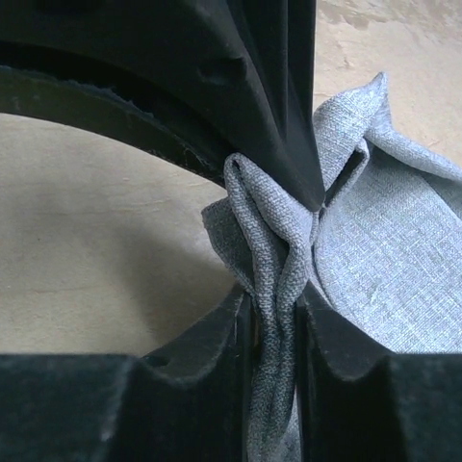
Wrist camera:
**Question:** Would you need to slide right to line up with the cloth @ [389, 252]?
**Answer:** yes

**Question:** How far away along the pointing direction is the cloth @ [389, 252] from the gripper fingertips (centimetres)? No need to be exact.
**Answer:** 3 centimetres

